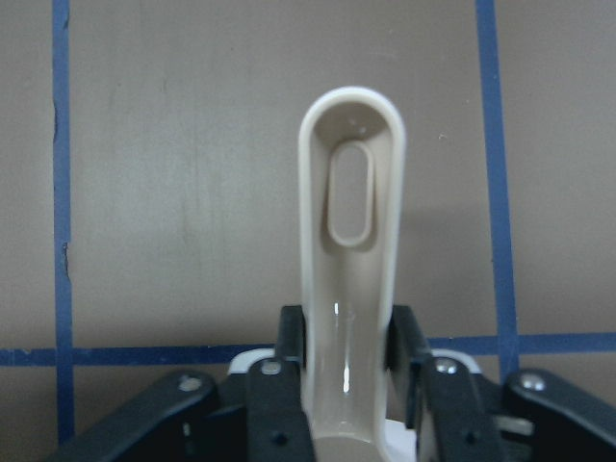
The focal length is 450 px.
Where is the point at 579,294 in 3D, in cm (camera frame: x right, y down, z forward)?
(13.4, 3.2, 22.2)

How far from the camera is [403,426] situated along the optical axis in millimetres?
193

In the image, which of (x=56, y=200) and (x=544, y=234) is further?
(x=56, y=200)

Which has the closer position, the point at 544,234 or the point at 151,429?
the point at 151,429

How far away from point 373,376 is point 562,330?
4.69 inches

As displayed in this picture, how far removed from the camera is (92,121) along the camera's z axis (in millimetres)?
253

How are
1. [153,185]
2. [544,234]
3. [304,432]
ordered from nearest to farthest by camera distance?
1. [304,432]
2. [544,234]
3. [153,185]

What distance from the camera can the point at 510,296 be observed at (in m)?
0.225

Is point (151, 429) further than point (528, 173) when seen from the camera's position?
No

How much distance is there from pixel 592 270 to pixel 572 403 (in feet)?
0.505

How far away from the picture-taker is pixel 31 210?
0.830 feet

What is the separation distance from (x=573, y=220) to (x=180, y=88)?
221 mm

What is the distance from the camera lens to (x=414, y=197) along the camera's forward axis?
0.767 ft

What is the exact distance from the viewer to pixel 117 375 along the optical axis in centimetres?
24.1

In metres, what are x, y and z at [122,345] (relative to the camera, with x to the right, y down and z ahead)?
(-0.103, 0.063, 0.242)

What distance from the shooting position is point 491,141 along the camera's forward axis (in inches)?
9.15

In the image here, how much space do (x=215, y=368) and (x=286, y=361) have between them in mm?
142

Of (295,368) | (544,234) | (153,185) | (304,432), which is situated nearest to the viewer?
(304,432)

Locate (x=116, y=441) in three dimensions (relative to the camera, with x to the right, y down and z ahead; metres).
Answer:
(-0.036, 0.039, 0.082)

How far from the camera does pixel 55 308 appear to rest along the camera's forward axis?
9.74 inches

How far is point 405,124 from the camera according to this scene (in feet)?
0.777

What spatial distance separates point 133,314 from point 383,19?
0.690 ft

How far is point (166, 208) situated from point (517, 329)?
0.194 meters
